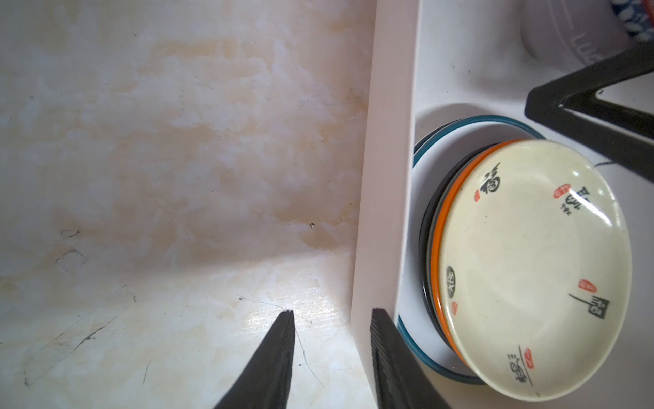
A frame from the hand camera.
Q: Up or down, going by the wrist camera, to point the end effector at the orange plate @ column 498, row 147?
A: Needs to go up.
Q: I need to line up with the orange plate @ column 498, row 147. How far sideways? Report lengths in centimeters.
A: Best guess: 11.1 centimetres to the right.
Q: how far do I still have to push forward to be even with the cream plate @ column 534, row 260
Report lengths in centimeters.
A: Still 6.8 centimetres.
Q: what's the forward distance to the orange plate @ column 498, row 147 from the fingertips along the tool axis
Report lengths in centimeters.
A: Roughly 8.2 centimetres ahead of the tips.
